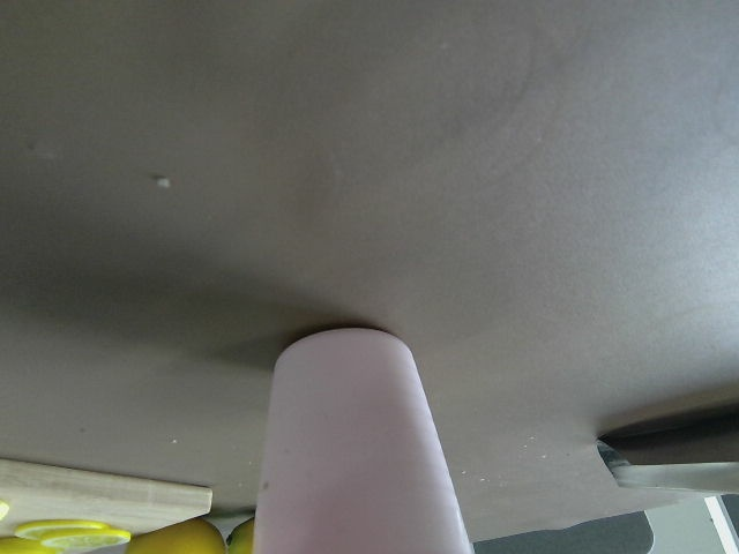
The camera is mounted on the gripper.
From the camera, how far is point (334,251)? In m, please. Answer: 0.165m.
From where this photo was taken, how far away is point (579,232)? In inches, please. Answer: 6.6in.
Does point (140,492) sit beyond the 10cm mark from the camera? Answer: Yes.
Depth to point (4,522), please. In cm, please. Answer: 34.6cm.
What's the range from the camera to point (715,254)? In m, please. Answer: 0.187m.
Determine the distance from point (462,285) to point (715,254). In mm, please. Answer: 89mm.
